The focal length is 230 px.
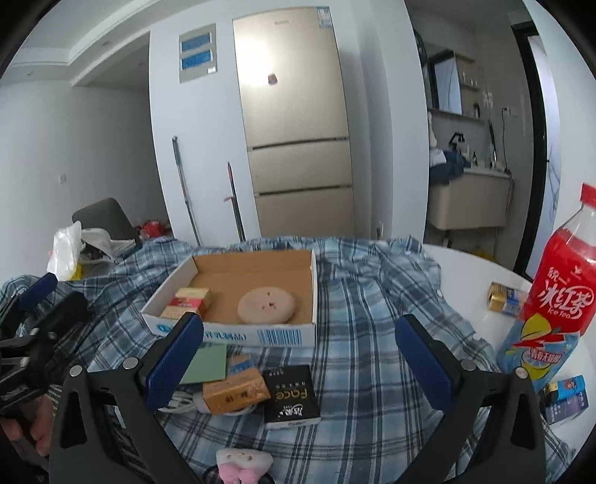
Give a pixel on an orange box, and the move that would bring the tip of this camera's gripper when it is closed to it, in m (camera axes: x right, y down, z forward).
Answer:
(235, 395), offset (-0.049, 0.078, 0.018)

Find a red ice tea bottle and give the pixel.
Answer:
(559,298)

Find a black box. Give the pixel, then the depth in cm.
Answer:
(291, 398), 17.2 cm

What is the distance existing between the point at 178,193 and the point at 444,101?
2366mm

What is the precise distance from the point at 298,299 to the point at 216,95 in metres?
1.68

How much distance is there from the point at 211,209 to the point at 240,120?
73.6cm

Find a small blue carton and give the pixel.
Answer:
(567,409)

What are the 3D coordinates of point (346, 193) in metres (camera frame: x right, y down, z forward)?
(0.256, -0.285, 1.147)

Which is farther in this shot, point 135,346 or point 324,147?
point 324,147

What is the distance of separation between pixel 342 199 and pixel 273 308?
0.96 metres

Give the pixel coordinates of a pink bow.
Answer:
[242, 465]

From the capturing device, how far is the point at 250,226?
1.78 meters

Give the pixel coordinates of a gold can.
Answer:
[505,298]

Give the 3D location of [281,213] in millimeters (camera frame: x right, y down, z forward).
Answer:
(-82, -189, 1212)

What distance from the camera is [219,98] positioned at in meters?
1.35

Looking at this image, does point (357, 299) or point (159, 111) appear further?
point (159, 111)

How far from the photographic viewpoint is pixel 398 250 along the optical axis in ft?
1.25

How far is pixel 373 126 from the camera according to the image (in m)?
1.34

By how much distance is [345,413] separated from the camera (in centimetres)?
16.9

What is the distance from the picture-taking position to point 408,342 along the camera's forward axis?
0.09 m

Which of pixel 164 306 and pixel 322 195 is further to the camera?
pixel 322 195

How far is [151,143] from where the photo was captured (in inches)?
111.31

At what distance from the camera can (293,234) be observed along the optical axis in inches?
49.68
